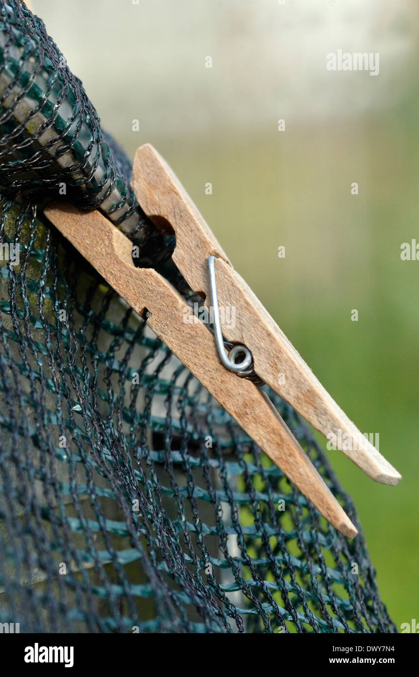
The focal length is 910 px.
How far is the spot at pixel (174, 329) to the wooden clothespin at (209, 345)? 0.7 centimetres
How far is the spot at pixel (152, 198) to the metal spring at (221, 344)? 3.0 centimetres
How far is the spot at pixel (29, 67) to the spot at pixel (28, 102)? 0.5 centimetres
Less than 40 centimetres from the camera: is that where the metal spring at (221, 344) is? yes
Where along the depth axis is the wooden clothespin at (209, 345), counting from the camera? 14.7 centimetres
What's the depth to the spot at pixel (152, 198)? 15.7 centimetres
